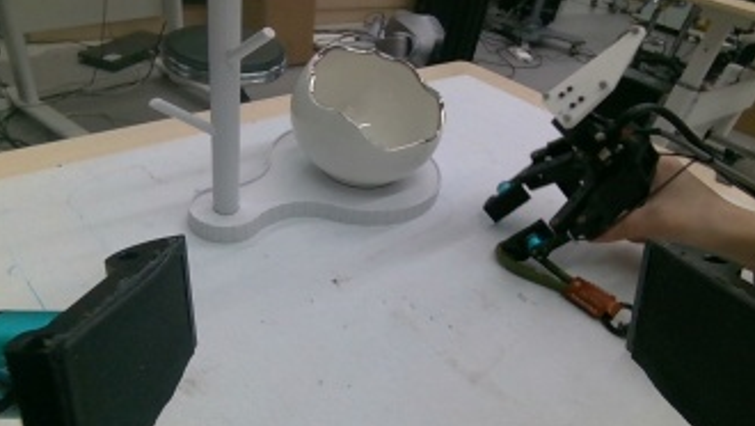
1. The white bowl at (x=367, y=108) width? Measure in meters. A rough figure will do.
around 0.13 meters
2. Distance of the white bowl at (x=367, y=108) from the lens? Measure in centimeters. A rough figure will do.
around 48 centimeters
